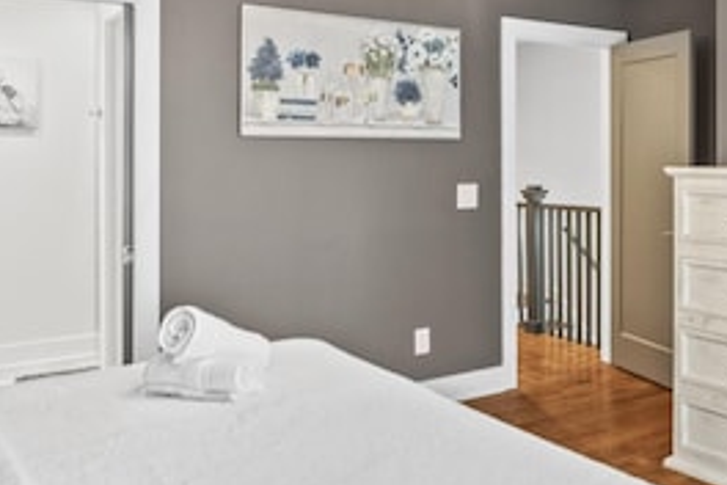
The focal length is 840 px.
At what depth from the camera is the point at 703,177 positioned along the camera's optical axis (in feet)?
10.9

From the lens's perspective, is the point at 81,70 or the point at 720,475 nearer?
the point at 720,475

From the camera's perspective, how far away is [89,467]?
6.45 ft

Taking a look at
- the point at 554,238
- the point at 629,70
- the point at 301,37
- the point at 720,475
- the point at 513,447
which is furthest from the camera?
the point at 554,238

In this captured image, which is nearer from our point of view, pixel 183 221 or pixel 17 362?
pixel 183 221

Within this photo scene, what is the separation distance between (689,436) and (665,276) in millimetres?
1383

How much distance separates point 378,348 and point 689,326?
162 cm

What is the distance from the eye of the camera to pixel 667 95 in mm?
4574

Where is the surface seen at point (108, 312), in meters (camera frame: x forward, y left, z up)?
(4.14, 1.10, -0.29)

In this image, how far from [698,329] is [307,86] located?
2.13 meters

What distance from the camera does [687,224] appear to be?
3.45m

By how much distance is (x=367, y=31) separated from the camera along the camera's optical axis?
4216mm

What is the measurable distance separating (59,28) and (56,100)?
434 mm

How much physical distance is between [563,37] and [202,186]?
7.45 ft

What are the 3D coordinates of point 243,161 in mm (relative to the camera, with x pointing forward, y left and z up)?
(4039, 525, 387)

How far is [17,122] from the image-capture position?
213 inches

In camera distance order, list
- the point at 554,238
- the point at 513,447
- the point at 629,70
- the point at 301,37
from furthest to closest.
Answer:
the point at 554,238 → the point at 629,70 → the point at 301,37 → the point at 513,447

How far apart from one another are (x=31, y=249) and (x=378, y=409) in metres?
3.89

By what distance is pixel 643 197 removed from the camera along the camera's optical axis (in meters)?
4.82

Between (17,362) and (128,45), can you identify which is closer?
(128,45)

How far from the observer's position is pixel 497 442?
6.31ft

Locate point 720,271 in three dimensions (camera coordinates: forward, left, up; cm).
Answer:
(331, -147, -13)

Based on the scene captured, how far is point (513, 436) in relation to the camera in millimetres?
1968
